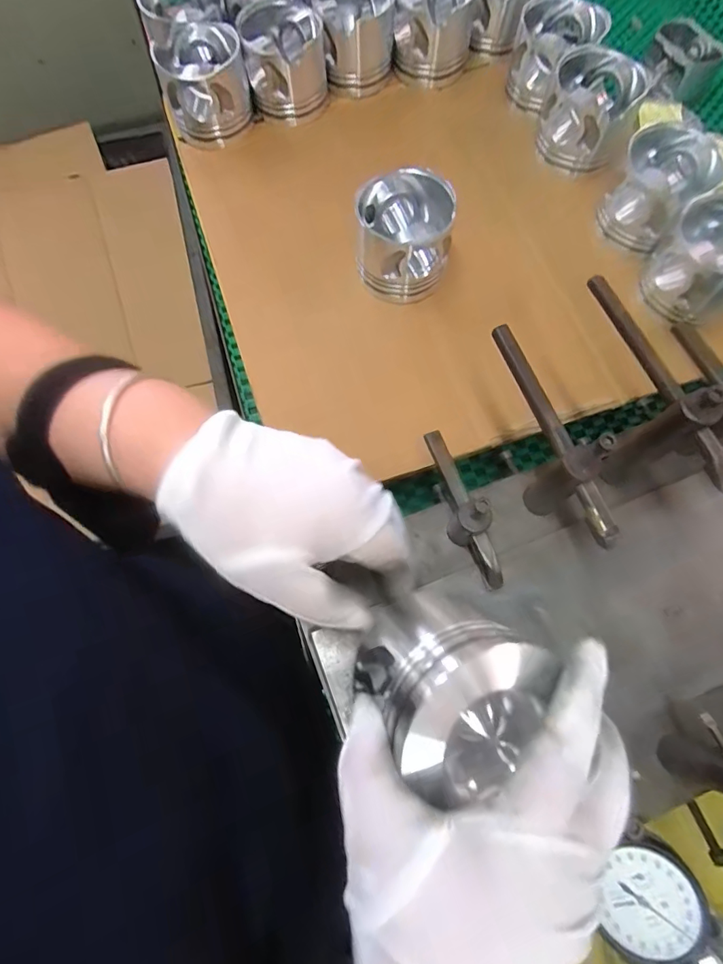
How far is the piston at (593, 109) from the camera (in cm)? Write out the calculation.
Edges: (615, 50), (567, 171)
True size ~ 13.4 cm
Size in the image = sqrt((615 - 567)**2 + (171 - 50)**2) = 130 px
Focal length ~ 480 px
Depth = focal length * true size / size in the image = 480 * 13.4 / 130 = 49.5 cm
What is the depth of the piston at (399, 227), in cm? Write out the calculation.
Edges: (405, 167), (405, 303)
True size ~ 12.4 cm
Size in the image = 303 - 167 = 136 px
Depth = focal length * true size / size in the image = 480 * 12.4 / 136 = 43.8 cm
